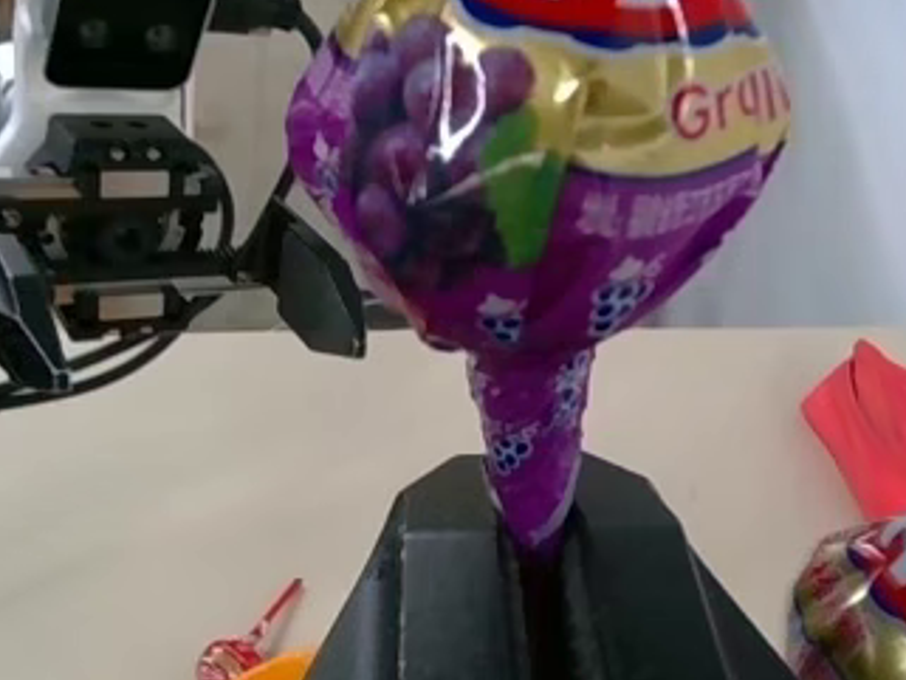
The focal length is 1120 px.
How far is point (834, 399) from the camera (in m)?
0.670
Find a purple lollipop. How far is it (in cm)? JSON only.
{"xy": [537, 111], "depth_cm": 6.6}
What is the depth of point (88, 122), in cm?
30.3
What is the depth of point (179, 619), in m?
0.465
